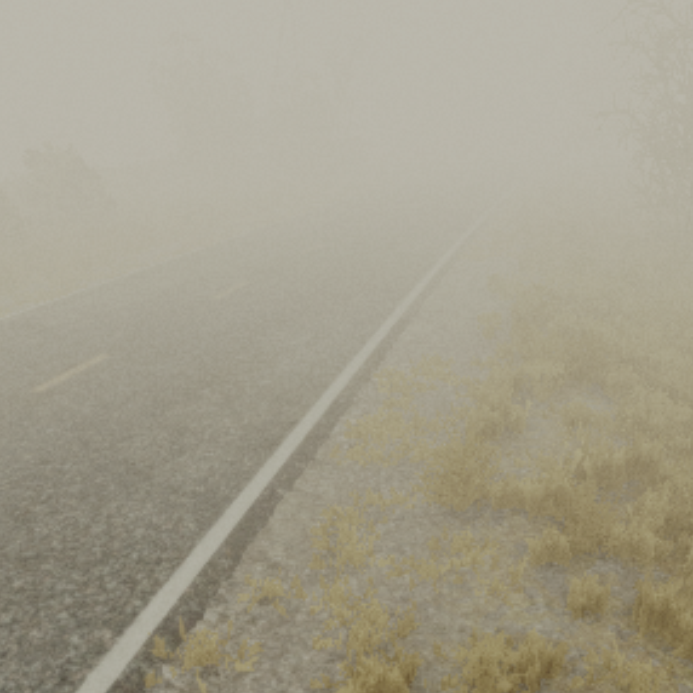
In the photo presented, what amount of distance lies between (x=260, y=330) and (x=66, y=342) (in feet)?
9.84

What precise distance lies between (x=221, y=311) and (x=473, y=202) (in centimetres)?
2199

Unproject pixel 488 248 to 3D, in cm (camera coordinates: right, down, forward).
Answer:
(401, -252, 2271)

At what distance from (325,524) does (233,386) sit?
12.8ft

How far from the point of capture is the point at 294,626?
206 inches

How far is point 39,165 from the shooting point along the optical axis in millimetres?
30170

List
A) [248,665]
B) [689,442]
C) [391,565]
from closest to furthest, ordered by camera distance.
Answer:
[248,665] < [391,565] < [689,442]

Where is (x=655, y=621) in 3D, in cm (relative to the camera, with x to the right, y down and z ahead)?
(214, 189, 501)

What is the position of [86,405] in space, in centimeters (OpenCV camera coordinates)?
(-309, 78, 943)

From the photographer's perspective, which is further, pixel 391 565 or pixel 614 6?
pixel 614 6

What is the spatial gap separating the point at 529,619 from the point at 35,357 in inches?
351

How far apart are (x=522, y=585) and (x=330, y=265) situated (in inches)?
552

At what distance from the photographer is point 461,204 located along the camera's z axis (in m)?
33.3

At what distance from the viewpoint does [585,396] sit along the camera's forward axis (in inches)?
395

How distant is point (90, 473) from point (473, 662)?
4616 millimetres

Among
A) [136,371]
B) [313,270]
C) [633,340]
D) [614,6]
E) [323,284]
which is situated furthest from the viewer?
[614,6]

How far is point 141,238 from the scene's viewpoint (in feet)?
81.9

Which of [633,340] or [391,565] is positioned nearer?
[391,565]

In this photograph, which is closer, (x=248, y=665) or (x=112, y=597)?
(x=248, y=665)

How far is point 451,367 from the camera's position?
11493 millimetres

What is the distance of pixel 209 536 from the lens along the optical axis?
6292mm

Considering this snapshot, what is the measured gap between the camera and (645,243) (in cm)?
2174

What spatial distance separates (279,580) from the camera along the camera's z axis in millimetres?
5565
